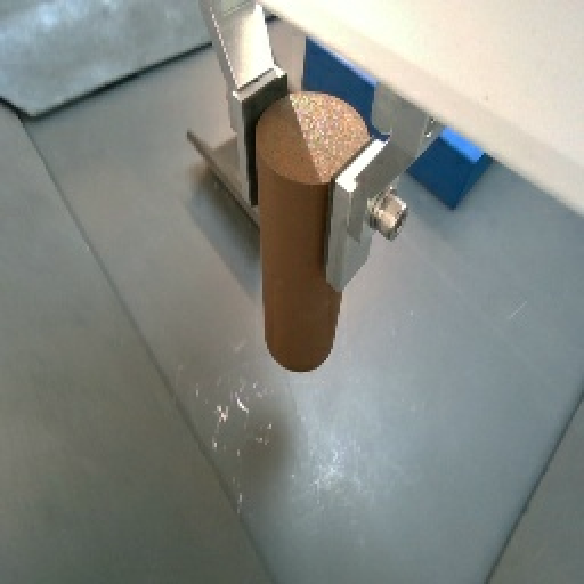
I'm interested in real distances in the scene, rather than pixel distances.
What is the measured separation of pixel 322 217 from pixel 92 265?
25.4cm

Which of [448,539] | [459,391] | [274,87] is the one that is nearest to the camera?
[274,87]

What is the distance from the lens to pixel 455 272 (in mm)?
349

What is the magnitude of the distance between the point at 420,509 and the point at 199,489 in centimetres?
15.5

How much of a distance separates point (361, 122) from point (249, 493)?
202mm

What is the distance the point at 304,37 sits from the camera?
0.524 meters

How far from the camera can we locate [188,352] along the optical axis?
0.293 metres

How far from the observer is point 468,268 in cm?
35.2

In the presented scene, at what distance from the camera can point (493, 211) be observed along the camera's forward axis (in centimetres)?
39.1

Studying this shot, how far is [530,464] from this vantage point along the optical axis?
0.890ft

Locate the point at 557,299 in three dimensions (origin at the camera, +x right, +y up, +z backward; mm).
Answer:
(265, -6, -343)

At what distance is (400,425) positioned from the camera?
0.912 feet

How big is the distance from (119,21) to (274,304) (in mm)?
427

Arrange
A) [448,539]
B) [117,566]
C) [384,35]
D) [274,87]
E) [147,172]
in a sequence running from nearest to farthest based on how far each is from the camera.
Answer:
[384,35] → [274,87] → [117,566] → [448,539] → [147,172]

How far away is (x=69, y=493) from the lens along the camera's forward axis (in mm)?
175

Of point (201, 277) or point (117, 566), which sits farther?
point (201, 277)

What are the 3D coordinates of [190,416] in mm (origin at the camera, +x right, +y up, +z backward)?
(-72, -71, -270)

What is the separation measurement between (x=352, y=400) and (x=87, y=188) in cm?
30.7

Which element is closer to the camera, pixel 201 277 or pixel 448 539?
pixel 448 539

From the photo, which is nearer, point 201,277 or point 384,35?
point 384,35

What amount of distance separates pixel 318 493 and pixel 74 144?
37.3cm

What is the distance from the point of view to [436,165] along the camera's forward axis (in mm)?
380

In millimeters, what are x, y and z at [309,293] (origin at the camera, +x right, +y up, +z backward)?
(10, 0, -146)
